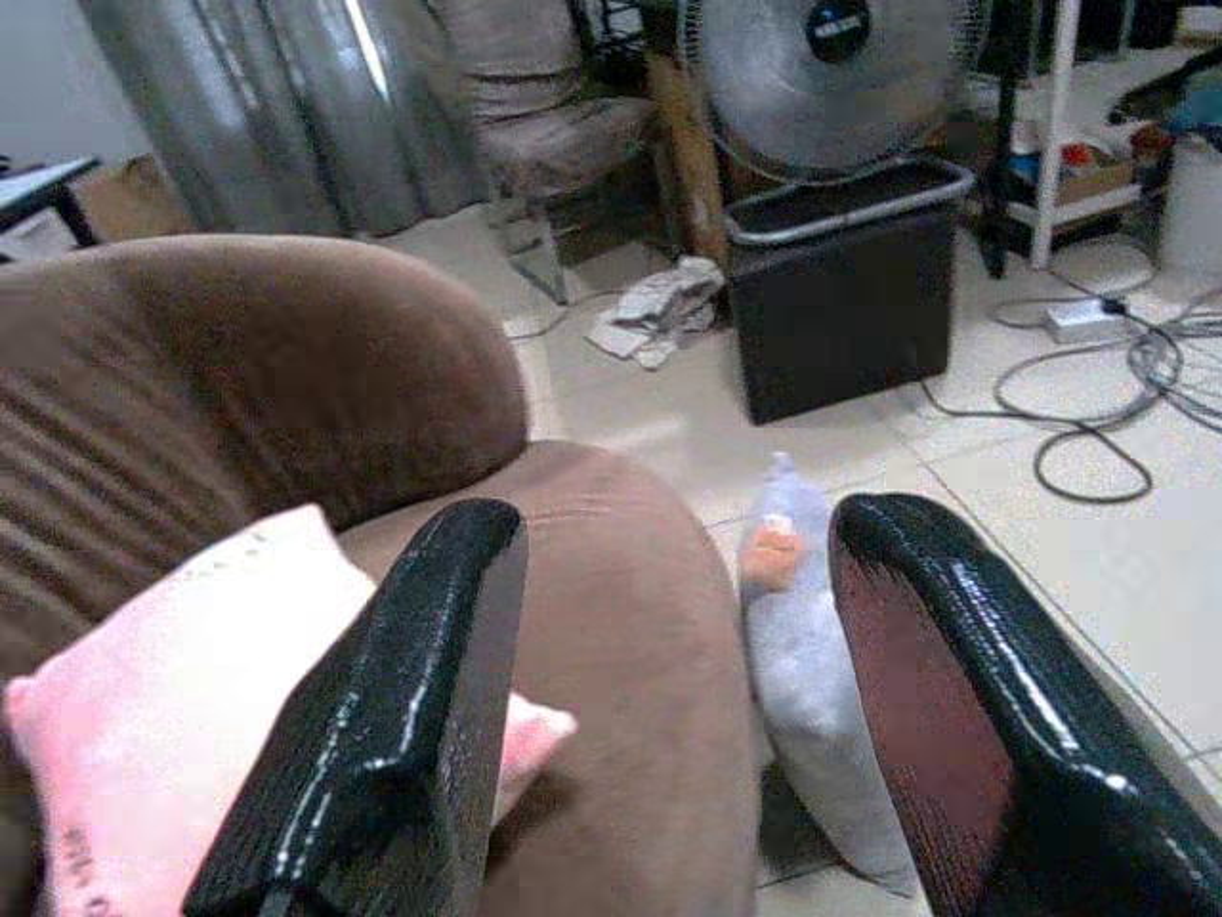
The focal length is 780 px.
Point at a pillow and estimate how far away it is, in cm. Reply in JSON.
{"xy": [142, 726], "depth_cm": 47.5}
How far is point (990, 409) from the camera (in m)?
1.275
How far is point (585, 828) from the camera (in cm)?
48.2
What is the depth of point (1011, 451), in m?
1.187
